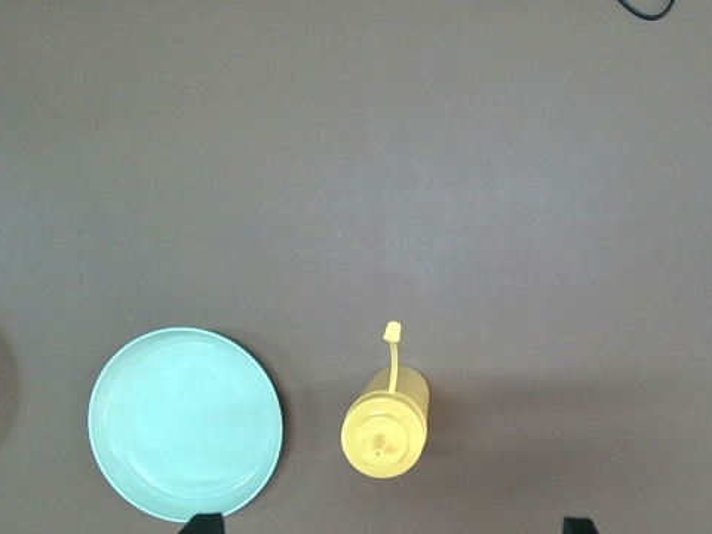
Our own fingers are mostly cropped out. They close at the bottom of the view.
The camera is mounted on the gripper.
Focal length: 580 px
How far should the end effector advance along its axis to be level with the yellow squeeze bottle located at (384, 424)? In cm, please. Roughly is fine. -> 25cm
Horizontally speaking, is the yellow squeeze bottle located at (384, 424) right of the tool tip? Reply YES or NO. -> NO
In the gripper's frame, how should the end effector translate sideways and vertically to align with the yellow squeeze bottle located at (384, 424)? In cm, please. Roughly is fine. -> left 2cm, then down 4cm
